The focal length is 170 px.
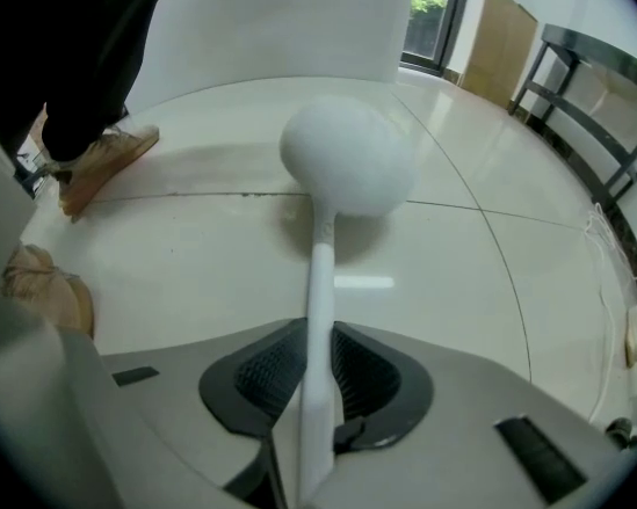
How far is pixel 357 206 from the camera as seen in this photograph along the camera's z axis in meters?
0.116

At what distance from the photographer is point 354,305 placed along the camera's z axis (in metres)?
0.124

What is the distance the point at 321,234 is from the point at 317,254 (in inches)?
0.61

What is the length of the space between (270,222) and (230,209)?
48 mm

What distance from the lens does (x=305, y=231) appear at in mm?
152

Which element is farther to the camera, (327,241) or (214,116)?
(214,116)

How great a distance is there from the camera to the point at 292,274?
134mm

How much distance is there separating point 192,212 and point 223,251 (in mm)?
69

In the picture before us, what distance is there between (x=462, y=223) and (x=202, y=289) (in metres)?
0.262

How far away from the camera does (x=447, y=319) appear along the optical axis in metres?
0.116

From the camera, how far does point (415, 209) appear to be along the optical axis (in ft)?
0.543

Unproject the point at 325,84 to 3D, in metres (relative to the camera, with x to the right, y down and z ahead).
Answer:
(0.017, -0.547, 0.413)

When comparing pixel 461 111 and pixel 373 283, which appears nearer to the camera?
pixel 373 283

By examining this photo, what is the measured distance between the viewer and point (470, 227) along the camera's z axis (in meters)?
0.156

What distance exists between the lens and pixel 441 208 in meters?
0.168

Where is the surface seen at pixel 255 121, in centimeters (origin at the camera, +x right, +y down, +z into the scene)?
(-11.9, -24.4, 26.1)

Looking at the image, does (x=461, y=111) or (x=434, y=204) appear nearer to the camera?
(x=434, y=204)

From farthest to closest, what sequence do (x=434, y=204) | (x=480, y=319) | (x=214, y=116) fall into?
(x=214, y=116) > (x=434, y=204) > (x=480, y=319)

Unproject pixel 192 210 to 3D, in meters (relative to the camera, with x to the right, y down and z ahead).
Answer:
(-0.136, -0.044, 0.161)

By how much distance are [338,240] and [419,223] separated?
87mm

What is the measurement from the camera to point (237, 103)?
0.318m

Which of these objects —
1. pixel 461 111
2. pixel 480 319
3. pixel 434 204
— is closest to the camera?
pixel 480 319

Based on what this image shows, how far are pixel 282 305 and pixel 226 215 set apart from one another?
0.105 meters
